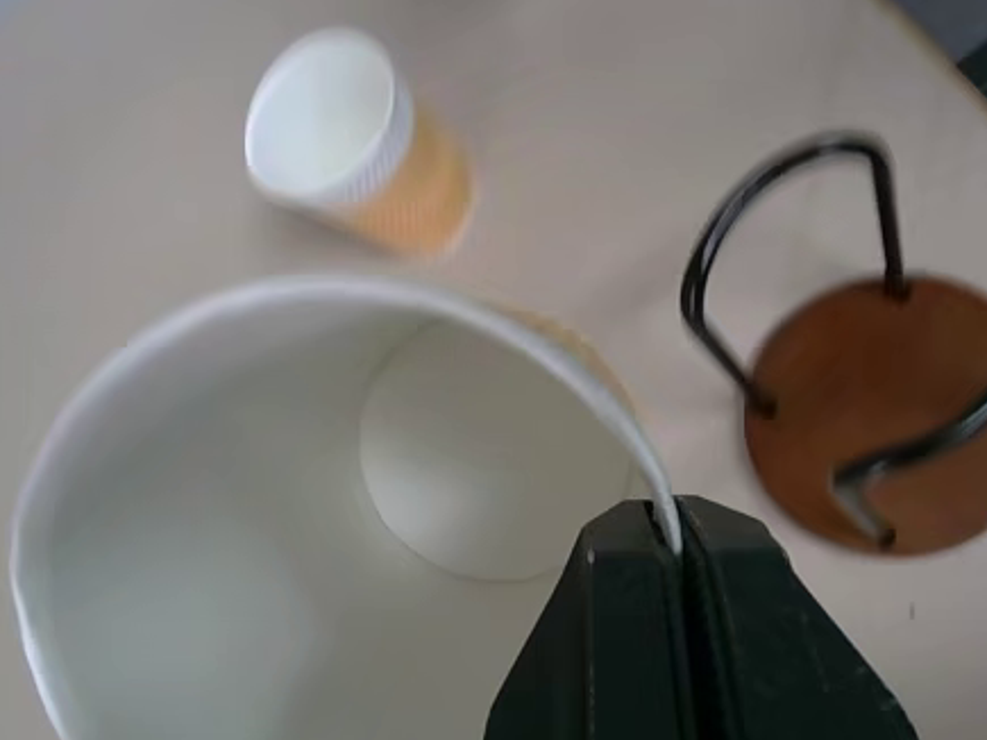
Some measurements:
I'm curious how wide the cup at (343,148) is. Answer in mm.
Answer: 63
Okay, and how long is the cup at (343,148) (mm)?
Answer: 95
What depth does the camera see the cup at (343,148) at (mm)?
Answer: 336
